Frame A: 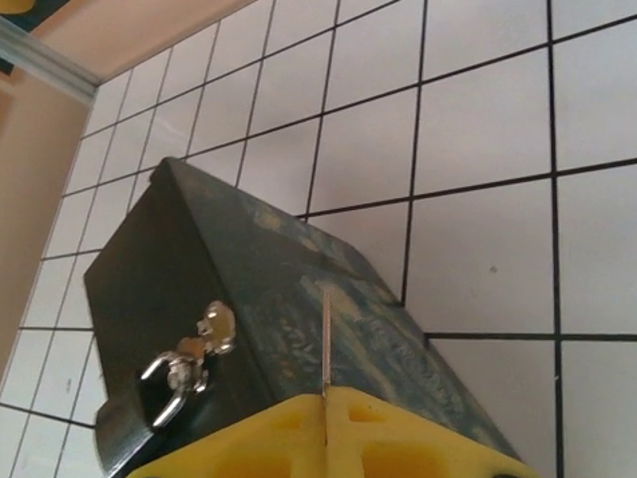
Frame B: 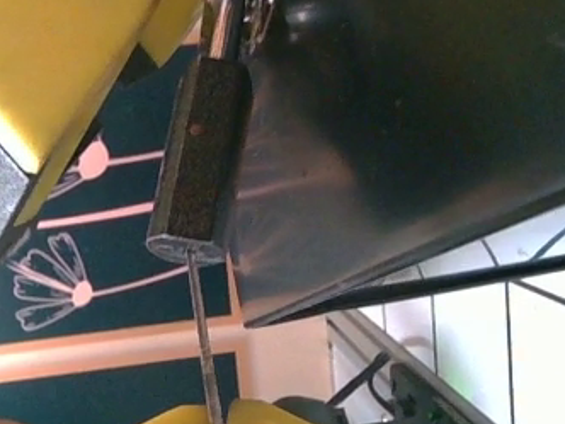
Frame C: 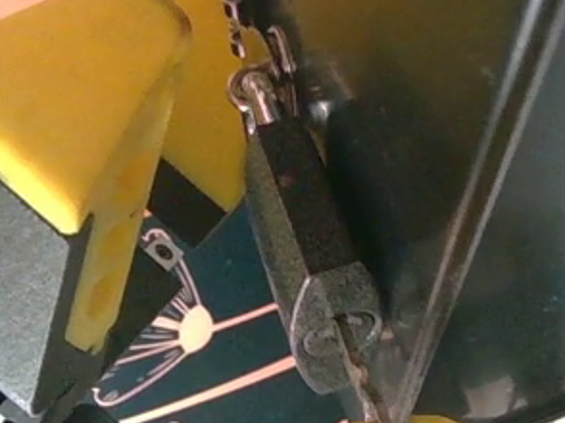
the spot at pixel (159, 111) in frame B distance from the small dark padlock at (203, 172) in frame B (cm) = 62.1
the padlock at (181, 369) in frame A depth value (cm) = 19.8
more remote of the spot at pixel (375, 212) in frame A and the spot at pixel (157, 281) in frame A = spot at pixel (375, 212) in frame A
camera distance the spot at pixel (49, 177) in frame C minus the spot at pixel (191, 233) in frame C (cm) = -9.3
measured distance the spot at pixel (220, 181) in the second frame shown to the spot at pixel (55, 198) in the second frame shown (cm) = 63.4
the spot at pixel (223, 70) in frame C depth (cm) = 18.5
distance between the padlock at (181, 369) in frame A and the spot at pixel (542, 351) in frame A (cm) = 20.3
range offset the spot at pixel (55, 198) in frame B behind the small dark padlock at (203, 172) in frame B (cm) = 58.9
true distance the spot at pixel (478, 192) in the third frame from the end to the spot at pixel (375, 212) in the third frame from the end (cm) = 8.2
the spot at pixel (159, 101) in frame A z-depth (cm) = 69.8
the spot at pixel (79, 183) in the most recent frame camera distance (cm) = 11.4
